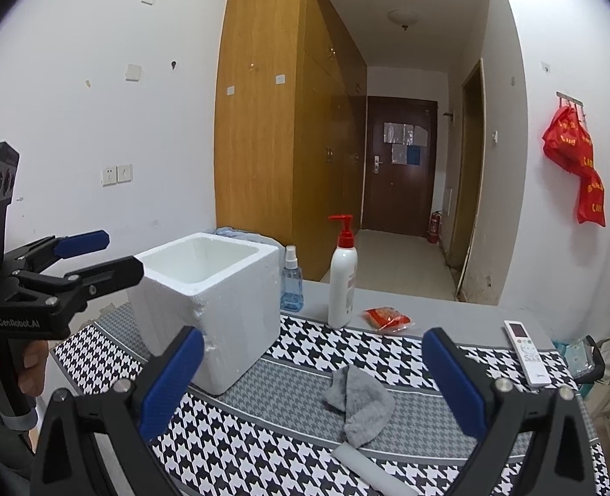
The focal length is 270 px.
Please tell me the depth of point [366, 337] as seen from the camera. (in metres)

0.431

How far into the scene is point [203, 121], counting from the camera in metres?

1.465

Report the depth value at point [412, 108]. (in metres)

3.176

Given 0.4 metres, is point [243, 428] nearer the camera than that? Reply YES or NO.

YES.

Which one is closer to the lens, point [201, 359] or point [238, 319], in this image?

point [201, 359]

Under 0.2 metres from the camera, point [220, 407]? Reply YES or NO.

NO.

